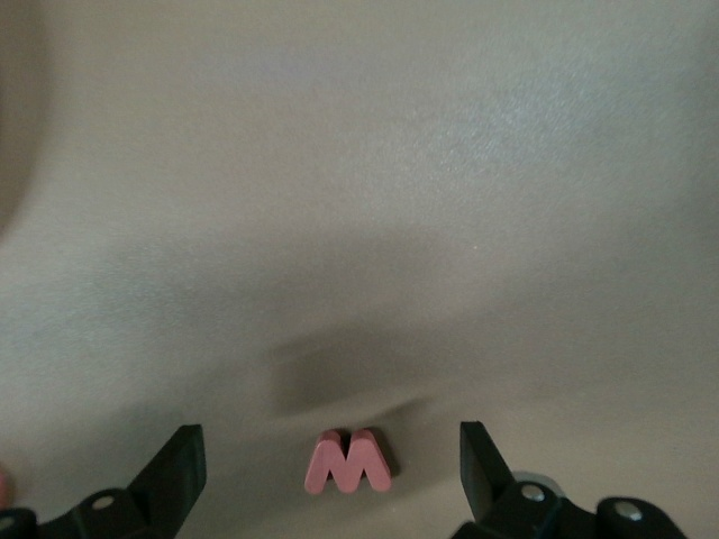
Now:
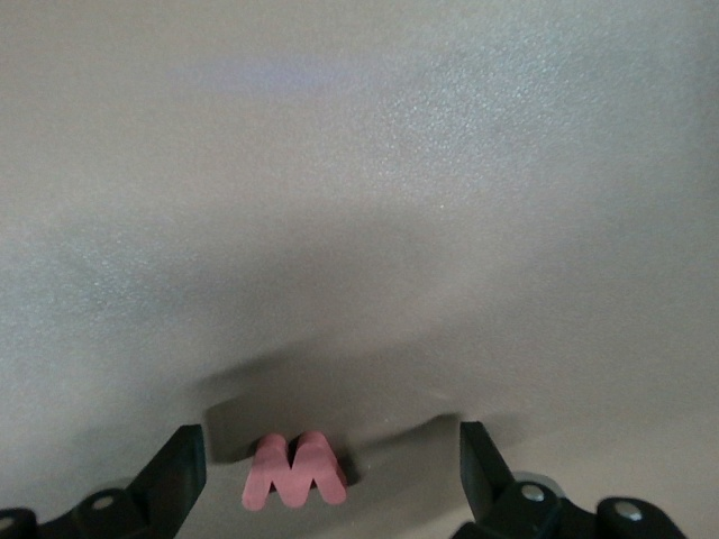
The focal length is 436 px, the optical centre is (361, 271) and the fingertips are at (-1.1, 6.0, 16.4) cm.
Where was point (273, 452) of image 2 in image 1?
[330, 445]
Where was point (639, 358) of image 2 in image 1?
[628, 353]
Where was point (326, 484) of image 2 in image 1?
[374, 474]
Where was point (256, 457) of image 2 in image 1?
[316, 449]
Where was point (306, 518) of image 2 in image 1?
[355, 503]
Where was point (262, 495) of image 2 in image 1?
[321, 482]
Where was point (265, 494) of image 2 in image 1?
[324, 481]
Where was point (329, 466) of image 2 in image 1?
[377, 458]
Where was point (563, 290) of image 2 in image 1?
[560, 296]
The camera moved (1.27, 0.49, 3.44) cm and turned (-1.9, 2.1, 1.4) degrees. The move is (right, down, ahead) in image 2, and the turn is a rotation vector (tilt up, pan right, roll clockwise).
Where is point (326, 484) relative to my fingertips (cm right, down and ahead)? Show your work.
In image 1: (374, 474)
Lens distortion: small
Corrected for the turn = (374, 474) rotated by (1.9, -2.1, -1.4) degrees = (363, 456)
Parallax in x = 363 − 326 = 37 px
Pixels from centre = 363 − 361 = 2 px
Depth = (focal length × move right − pixels from centre × move ahead) ÷ parallax = (436 × 1.27 − 2 × 3.44) ÷ 37 = (553.72 − 6.88) ÷ 37 = 546.84 ÷ 37 = 14.8 cm
Right of the camera = (x − centre x) × depth ÷ focal length = (326 − 361) × 14.8 ÷ 436 = -1.2 cm
Down from the camera = (y − centre y) × depth ÷ focal length = (484 − 271) × 14.8 ÷ 436 = 7.2 cm
Offset = (right, down, depth) − fingertips = (-1.2, 7.2, 14.8) − (-1.1, 6.0, 16.4) = (-0.1, 1.2, -1.6) cm
Between the fingers? maybe
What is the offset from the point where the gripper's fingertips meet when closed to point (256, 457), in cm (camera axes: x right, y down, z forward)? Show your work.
In image 1: (316, 449)
Lens distortion: small
Corrected for the turn = (316, 449) rotated by (1.9, -2.1, -1.4) degrees = (305, 434)
Parallax in x = 305 − 256 = 49 px
Pixels from centre = 305 − 361 = -56 px
Depth = (focal length × move right − pixels from centre × move ahead) ÷ parallax = (436 × 1.27 − (-56) × 3.44) ÷ 49 = (553.72 − (-192.64)) ÷ 49 = 746.36 ÷ 49 = 15.2 cm
Right of the camera = (x − centre x) × depth ÷ focal length = (256 − 361) × 15.2 ÷ 436 = -3.7 cm
Down from the camera = (y − centre y) × depth ÷ focal length = (457 − 271) × 15.2 ÷ 436 = 6.5 cm
Offset = (right, down, depth) − fingertips = (-3.7, 6.5, 15.2) − (-1.1, 6.0, 16.4) = (-2.6, 0.5, -1.2) cm
Between the fingers? maybe
